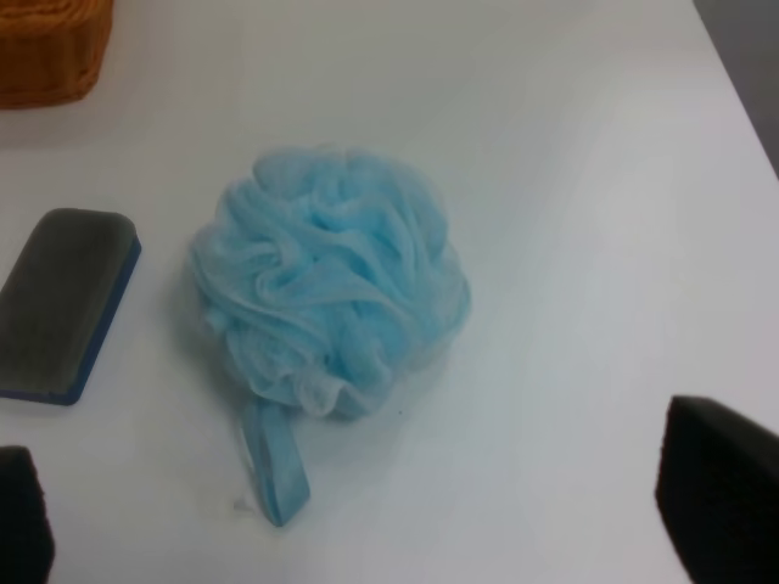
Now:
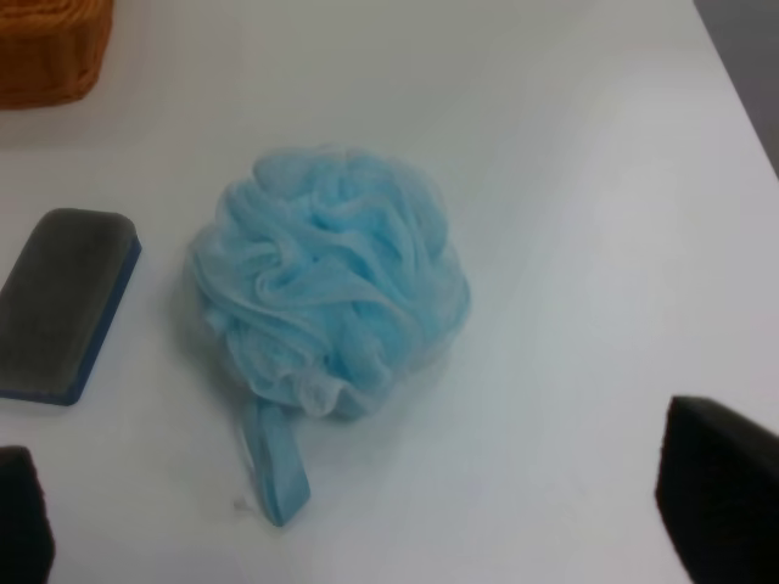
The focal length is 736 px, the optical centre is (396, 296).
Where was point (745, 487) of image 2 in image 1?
on the gripper
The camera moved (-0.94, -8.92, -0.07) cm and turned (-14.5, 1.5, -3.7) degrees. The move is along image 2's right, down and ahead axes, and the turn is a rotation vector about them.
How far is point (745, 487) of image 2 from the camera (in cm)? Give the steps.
In image 1: it moves with the camera, so can't triangulate
Estimated depth ~ 9.1 cm
